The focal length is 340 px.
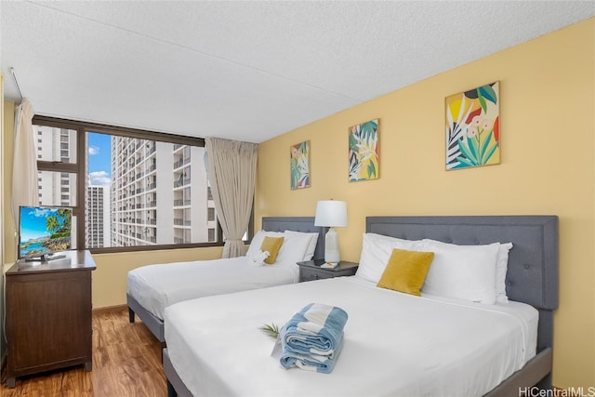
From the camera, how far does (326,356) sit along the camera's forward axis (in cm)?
136

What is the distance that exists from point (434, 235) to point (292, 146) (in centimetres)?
252

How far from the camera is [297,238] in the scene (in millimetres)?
4176

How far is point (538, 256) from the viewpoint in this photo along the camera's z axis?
225cm

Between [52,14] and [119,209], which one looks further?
[119,209]

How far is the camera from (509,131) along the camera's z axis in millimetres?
2496

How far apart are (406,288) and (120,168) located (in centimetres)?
431

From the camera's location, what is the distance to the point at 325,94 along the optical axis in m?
3.43

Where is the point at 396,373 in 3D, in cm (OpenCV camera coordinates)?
(39, 69, 134)

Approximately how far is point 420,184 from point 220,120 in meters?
2.54

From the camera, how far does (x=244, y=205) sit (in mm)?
5434

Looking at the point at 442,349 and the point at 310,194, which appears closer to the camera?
the point at 442,349

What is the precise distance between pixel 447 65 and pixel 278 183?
2.95m

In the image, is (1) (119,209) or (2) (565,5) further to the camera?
(1) (119,209)

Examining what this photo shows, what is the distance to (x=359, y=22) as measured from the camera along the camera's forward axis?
2.13 m

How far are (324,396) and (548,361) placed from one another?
1.79 meters

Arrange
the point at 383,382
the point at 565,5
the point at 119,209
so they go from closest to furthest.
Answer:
1. the point at 383,382
2. the point at 565,5
3. the point at 119,209

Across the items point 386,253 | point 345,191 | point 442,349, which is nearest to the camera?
point 442,349

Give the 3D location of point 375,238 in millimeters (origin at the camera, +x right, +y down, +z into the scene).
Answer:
(714, 368, 3141)

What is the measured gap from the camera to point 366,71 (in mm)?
2861

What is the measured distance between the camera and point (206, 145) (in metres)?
5.13

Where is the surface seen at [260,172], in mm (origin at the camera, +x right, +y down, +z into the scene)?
(-604, -428, 5613)

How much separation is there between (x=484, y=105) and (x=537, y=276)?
1.29 meters
